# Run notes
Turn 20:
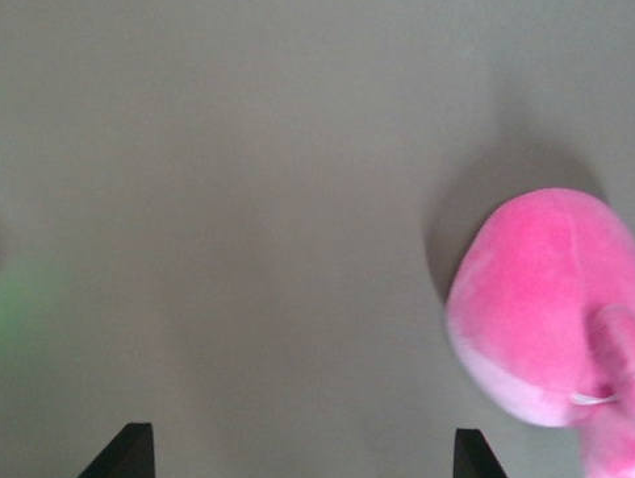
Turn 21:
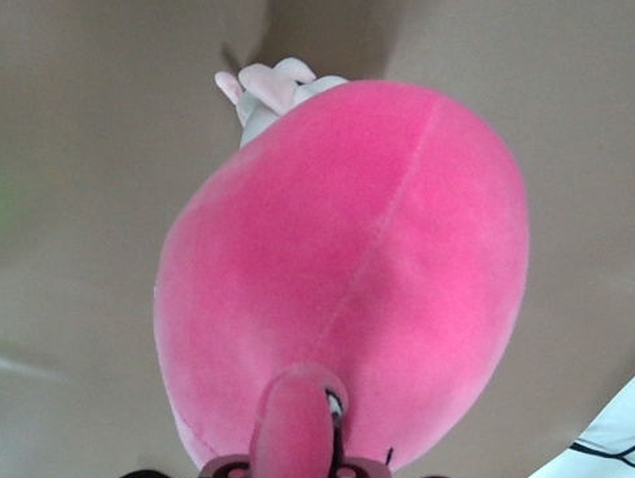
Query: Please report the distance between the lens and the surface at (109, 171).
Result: about 601 millimetres
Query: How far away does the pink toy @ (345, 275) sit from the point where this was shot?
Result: about 147 millimetres
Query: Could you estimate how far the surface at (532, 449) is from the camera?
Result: about 795 millimetres
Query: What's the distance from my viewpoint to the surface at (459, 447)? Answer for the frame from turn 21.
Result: about 824 millimetres
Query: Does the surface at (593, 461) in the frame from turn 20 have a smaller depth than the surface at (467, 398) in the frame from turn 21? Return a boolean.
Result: false
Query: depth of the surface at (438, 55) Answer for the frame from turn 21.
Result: about 462 millimetres
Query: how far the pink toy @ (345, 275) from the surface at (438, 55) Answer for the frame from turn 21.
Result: about 374 millimetres
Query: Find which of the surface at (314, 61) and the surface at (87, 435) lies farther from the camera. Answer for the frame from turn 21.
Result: the surface at (87, 435)
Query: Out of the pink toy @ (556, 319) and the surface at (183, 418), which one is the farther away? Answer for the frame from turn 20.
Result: the surface at (183, 418)
